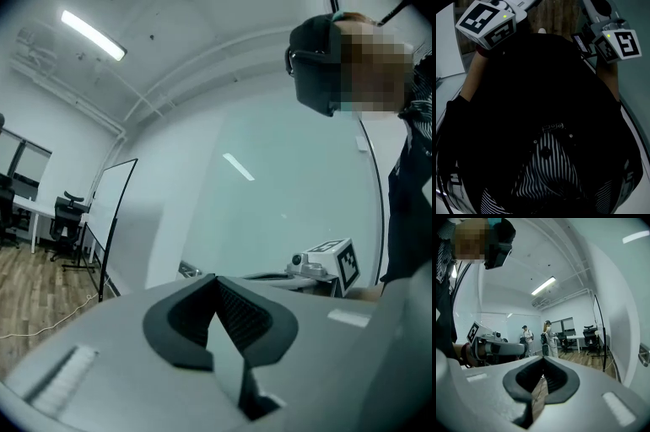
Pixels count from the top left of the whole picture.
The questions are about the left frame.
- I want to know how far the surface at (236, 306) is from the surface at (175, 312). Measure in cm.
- It comes to 3.9 cm.
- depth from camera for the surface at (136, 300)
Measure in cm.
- 6.1 cm or so.
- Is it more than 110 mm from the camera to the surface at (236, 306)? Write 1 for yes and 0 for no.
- 0
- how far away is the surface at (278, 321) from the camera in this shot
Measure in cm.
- Around 4.6 cm.
